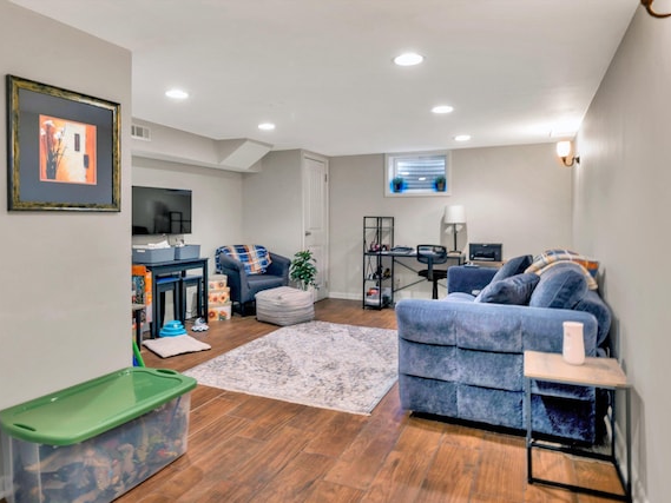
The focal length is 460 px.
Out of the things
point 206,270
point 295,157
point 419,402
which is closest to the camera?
point 419,402

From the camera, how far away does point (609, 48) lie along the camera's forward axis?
8.43 feet

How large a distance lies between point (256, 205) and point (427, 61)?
13.7 ft

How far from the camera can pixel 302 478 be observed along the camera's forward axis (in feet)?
7.14

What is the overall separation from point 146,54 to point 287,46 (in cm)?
83

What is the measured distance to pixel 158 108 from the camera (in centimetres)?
398

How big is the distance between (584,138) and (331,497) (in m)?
3.75

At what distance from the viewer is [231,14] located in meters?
2.16

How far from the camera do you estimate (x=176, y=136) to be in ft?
16.3

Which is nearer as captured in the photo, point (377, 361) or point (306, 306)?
point (377, 361)

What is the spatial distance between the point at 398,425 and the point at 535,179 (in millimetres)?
4237

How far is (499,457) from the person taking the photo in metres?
2.36

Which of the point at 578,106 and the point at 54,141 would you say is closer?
the point at 54,141

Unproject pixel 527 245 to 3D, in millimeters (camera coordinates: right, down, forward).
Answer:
(2455, -74, 5897)

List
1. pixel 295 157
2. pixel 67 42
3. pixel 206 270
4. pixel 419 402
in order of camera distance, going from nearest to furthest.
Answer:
pixel 67 42
pixel 419 402
pixel 206 270
pixel 295 157

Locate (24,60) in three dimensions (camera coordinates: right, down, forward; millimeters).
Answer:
(-1398, -857, 2063)

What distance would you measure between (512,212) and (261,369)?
155 inches

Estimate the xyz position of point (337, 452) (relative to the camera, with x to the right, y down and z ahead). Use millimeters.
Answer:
(12, 1061, 2424)

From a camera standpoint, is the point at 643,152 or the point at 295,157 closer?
the point at 643,152

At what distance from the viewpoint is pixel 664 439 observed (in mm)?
1584

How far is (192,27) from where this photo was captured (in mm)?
2300

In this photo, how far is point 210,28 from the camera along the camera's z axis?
2.32 meters

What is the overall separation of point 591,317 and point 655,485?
2.92 ft
